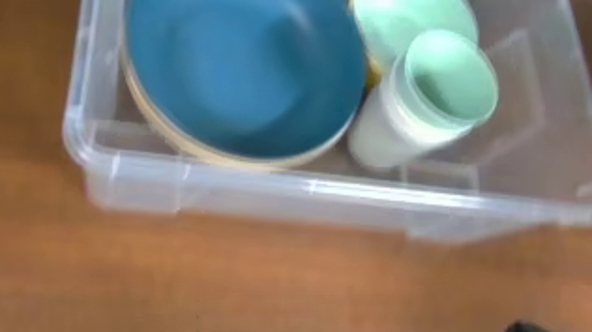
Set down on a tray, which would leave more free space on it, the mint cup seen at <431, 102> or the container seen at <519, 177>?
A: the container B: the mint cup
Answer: B: the mint cup
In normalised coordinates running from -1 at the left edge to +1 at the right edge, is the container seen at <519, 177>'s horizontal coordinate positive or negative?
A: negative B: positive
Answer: B: positive
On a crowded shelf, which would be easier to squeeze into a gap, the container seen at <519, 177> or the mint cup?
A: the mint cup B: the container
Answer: A: the mint cup
